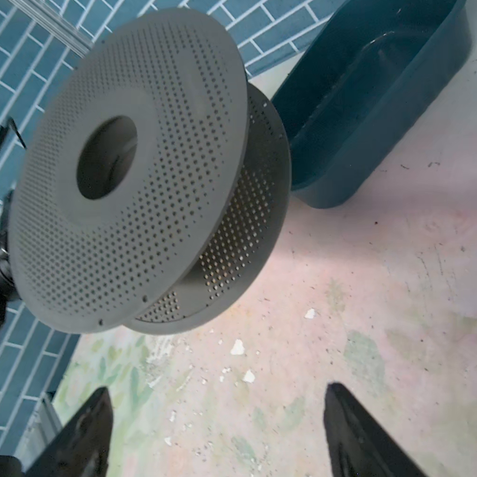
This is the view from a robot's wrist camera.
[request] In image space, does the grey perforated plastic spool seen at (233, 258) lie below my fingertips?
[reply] no
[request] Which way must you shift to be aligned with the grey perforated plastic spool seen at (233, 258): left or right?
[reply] right
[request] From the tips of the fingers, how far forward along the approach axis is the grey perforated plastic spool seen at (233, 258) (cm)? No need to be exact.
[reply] 11
